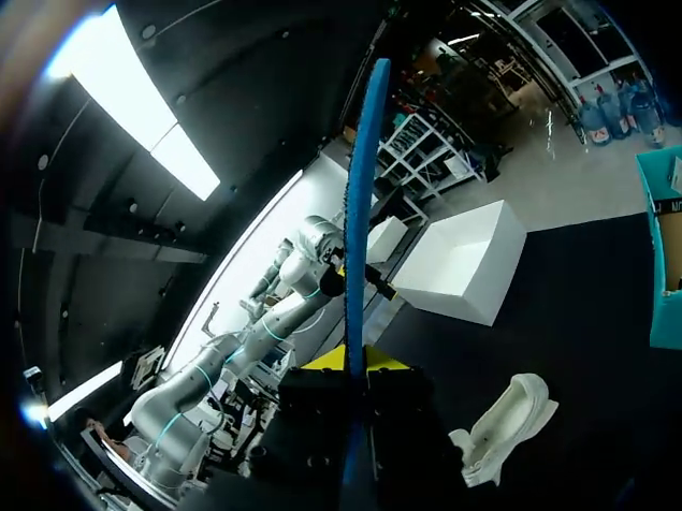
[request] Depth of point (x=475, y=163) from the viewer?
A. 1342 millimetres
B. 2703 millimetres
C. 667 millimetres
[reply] B
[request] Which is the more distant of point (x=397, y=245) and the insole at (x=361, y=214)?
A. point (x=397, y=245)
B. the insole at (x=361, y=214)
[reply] A
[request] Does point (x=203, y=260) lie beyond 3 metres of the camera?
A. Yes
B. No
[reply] A
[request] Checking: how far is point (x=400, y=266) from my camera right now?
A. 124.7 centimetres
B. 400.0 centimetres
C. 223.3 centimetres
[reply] A
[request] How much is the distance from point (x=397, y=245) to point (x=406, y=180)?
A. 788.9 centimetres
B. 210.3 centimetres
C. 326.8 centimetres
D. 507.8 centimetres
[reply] C
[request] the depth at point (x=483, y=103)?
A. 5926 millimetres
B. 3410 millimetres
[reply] B
